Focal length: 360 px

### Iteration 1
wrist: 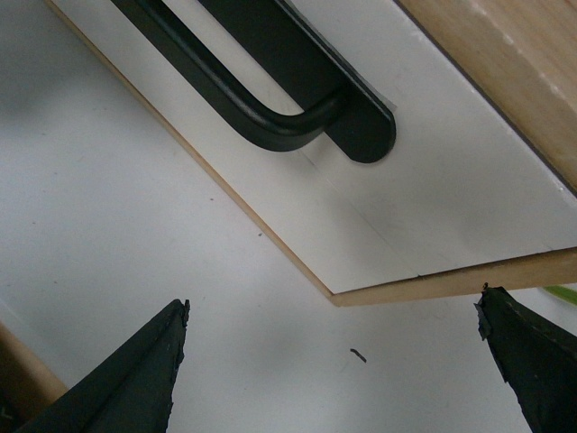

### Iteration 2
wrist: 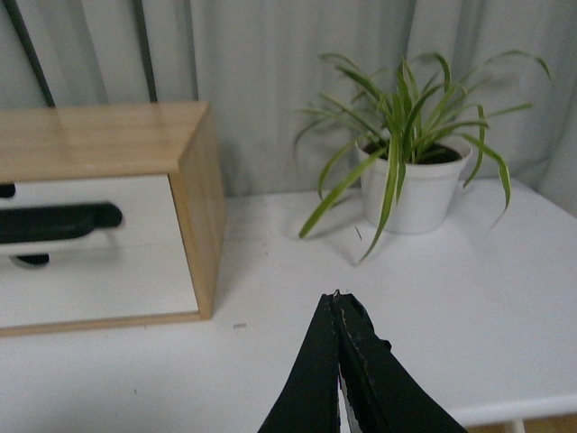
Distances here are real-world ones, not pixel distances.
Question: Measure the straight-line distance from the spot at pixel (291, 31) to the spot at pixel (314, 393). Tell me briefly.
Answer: Around 60.4 centimeters, point to point.

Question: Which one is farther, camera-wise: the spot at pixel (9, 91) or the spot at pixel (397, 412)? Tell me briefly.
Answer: The spot at pixel (9, 91) sits farther back.

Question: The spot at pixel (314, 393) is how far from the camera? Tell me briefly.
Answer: Close to 6.5 centimeters.

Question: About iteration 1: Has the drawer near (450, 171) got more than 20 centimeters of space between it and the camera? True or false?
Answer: False.

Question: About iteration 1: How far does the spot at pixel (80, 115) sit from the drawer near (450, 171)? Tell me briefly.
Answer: The distance is about 26.2 centimeters.

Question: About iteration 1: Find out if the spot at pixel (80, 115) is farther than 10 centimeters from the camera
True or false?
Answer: True.

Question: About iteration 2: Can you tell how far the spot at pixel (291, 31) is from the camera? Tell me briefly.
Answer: Estimated at 56.9 centimeters.

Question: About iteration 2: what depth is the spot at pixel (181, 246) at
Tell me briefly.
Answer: It's about 38.0 centimeters away.

